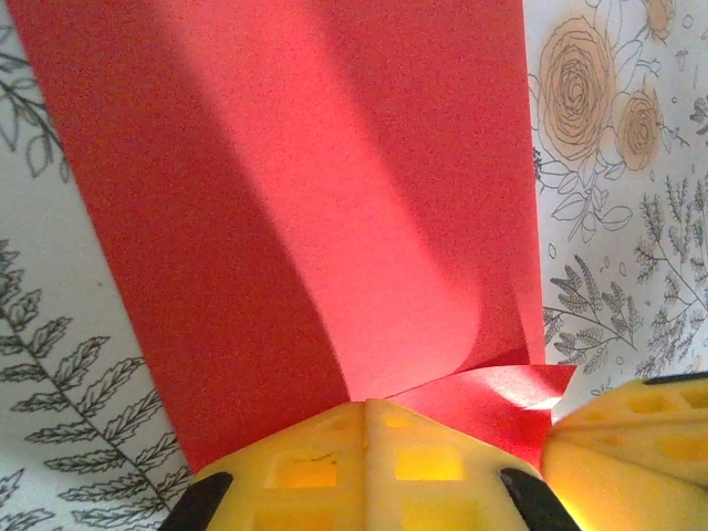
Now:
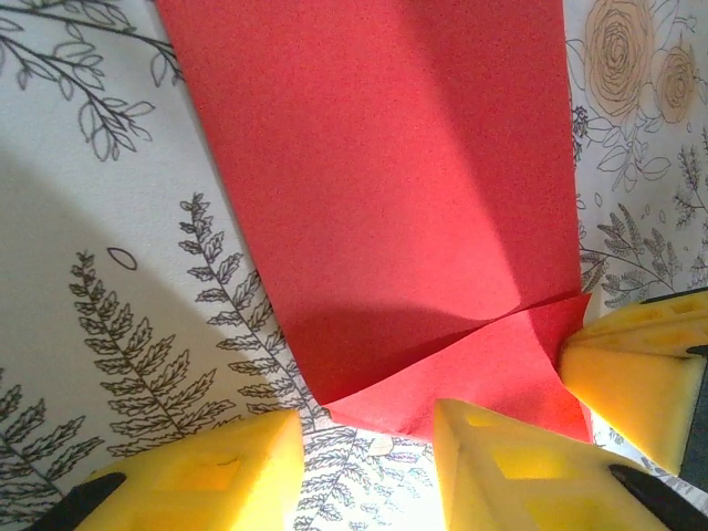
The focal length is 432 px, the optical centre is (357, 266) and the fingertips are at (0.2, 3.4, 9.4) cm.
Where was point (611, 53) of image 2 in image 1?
[568, 92]
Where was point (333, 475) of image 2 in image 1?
out of view
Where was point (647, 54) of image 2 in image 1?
[608, 96]
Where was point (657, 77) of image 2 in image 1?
[619, 122]
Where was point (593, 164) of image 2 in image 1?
[547, 212]
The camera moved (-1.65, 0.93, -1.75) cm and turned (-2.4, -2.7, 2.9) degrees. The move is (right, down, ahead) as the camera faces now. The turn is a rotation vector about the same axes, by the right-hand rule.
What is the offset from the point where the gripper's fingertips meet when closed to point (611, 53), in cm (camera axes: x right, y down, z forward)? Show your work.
In image 1: (568, 92)
Lens distortion: small
Without the rotation = (568, 92) rotated by (2.4, 2.7, -2.9) degrees = (588, 54)
Disparity in x = 588 - 611 = -23 px
Pixels from centre = 588 - 357 = 231 px
Depth = (focal length * move right - pixels from centre * move ahead) / disparity = (432 * (-1.65) - 231 * (-1.75)) / (-23) = (-712.8 - (-404.25)) / (-23) = -308.55 / (-23) = 13.4 cm
Right of the camera ≈ 8.0 cm
Down from the camera ≈ -6.7 cm
Offset = (right, down, depth) - fingertips = (8.0, -6.7, 13.4) - (0.2, 3.4, 9.4) = (7.8, -10.1, 4.0) cm
Between the fingers? no
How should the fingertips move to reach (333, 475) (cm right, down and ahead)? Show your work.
In image 1: out of view, so can't triangulate
Depth ≈ 10.2 cm
Right of the camera = (x - centre x) * depth / focal length = (333 - 357) * 10.2 / 432 = -0.6 cm
Down from the camera = (y - centre y) * depth / focal length = (475 - 266) * 10.2 / 432 = 4.9 cm
Offset = (right, down, depth) - fingertips = (-0.6, 4.9, 10.2) - (0.2, 3.4, 9.4) = (-0.8, 1.5, 0.8) cm
Between the fingers? maybe
